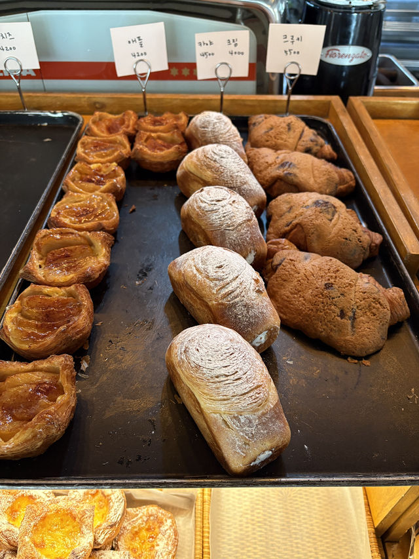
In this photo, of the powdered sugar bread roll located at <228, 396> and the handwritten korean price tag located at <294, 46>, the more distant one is the handwritten korean price tag.
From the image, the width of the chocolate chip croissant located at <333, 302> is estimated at 7.9 centimeters.
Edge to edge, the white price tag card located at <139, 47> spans 7.0 centimeters.
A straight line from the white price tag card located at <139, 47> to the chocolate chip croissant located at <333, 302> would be 45.3 centimeters long.
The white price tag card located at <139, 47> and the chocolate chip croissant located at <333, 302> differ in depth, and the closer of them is the chocolate chip croissant.
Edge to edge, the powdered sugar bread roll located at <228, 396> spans 7.5 centimeters.
